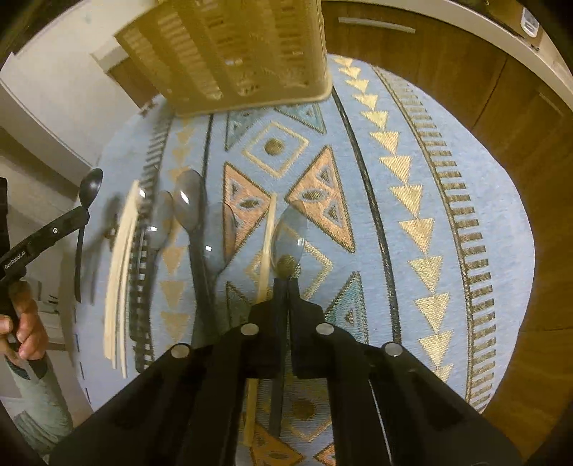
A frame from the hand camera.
Input: how far away is pixel (x=232, y=250) from the camera in this shot
Tell me briefly.
Output: About 15.7 centimeters from the camera.
Input: How far off is pixel (x=167, y=276) from whoever took this picture? Tell me briefly.
Output: That's 16.2 centimeters.
Input: Which lies at the greater depth: pixel (x=219, y=181) or pixel (x=287, y=402)? Tell me briefly.
Output: Pixel (x=219, y=181) is more distant.
Input: Who's farther from the camera here, pixel (x=274, y=137) or pixel (x=330, y=318)? Tell me briefly.
Output: Farther: pixel (x=274, y=137)
Input: Give me the range from the camera to pixel (x=208, y=118). Tell me briefly.
Output: I'd estimate 20.8 centimeters.
